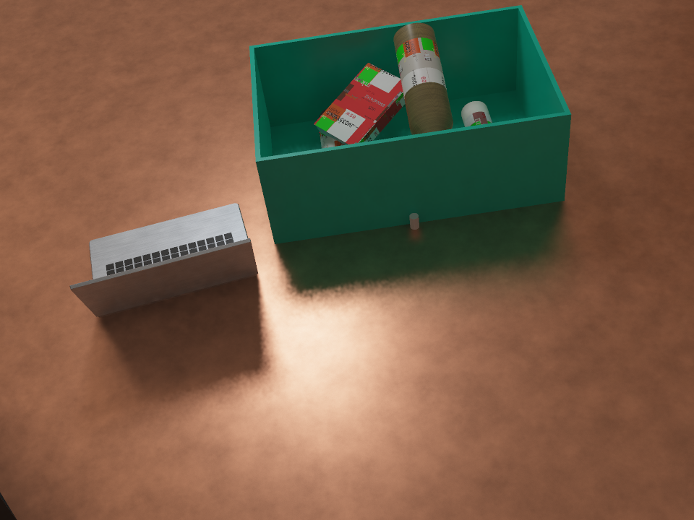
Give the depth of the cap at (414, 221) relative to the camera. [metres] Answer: roughly 1.89 m
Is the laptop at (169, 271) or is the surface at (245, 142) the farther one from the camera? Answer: the surface at (245, 142)
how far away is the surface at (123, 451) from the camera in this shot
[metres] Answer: roughly 1.60 m
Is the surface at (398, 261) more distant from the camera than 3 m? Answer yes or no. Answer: no
